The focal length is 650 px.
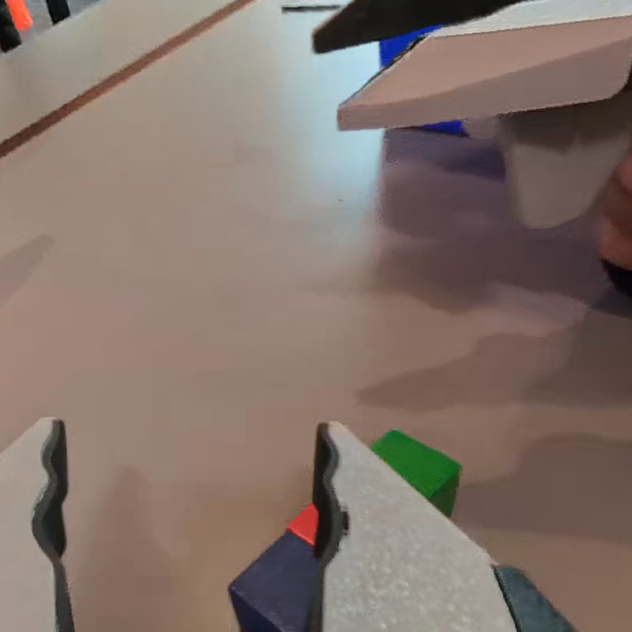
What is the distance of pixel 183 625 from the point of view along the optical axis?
0.592ft

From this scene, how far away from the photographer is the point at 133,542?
20.5 cm

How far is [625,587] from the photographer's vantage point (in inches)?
7.52

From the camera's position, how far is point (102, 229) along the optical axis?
37.4cm

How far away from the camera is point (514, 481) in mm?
222

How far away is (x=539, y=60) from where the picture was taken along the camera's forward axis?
0.586 feet

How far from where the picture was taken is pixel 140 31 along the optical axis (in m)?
0.626

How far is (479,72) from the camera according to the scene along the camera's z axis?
7.15 inches

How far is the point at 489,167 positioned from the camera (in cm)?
38.5
